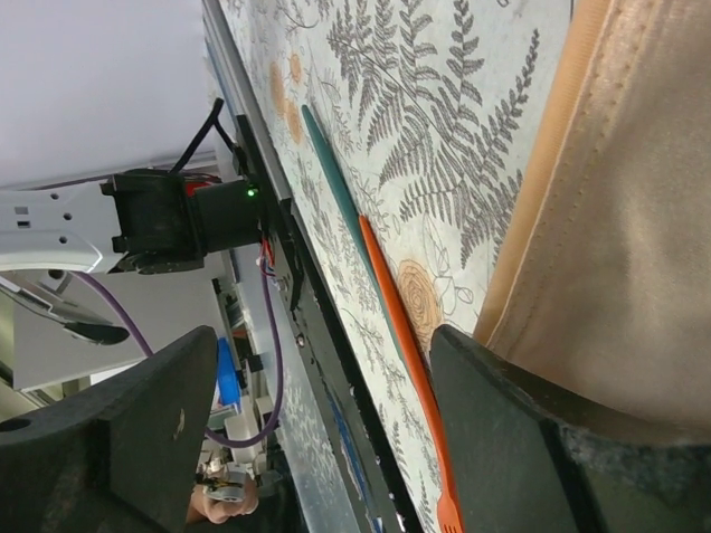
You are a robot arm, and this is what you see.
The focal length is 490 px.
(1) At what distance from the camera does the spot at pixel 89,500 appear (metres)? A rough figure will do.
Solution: 0.07
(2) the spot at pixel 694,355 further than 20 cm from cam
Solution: No
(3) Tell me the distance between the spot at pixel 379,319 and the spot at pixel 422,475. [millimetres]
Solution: 85
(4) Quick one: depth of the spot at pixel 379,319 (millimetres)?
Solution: 261
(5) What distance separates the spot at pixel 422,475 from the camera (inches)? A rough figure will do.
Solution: 10
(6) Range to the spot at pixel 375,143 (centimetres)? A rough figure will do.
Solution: 22
